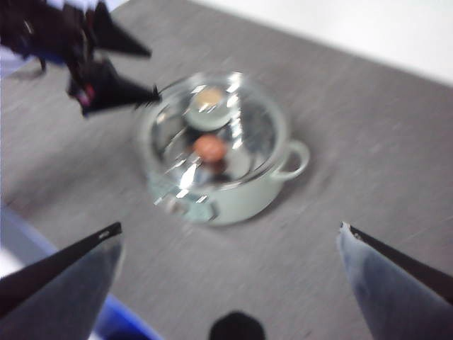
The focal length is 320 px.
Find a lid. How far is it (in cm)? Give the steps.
Pixel: (203, 125)
Edges: (140, 134), (286, 127)
Size in the image = √((286 - 140)² + (134 - 127)²) = 146 px
True size ≈ 23.0 cm
Depth = focal length × true size / size in the image = 320 × 23.0 / 146 = 50.4 cm
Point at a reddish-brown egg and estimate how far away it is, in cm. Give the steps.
Pixel: (209, 146)
Edges: (199, 137), (221, 159)
Size in the image = √((221 - 199)² + (159 - 137)²) = 31 px
True size ≈ 5.5 cm
Depth = focal length × true size / size in the image = 320 × 5.5 / 31 = 56.8 cm
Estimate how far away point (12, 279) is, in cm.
8.3
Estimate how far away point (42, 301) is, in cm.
8.1
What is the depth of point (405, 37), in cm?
72.0
